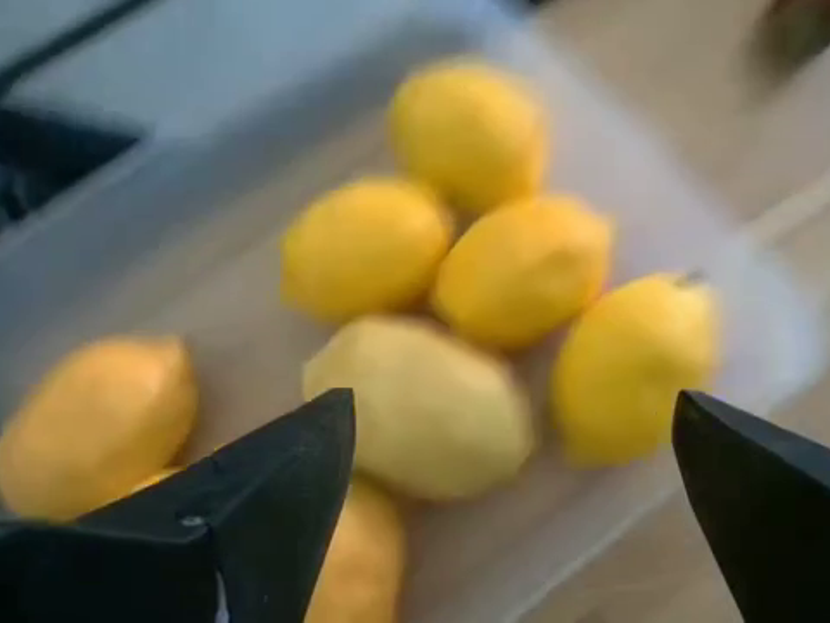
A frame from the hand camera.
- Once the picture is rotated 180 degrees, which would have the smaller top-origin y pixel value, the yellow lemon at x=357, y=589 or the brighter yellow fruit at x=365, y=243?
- The yellow lemon
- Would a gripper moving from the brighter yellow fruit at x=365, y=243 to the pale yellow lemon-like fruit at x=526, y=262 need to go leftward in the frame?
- No
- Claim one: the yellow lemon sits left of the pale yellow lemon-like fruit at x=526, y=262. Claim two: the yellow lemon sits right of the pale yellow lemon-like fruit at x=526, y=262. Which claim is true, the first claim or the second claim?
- The first claim
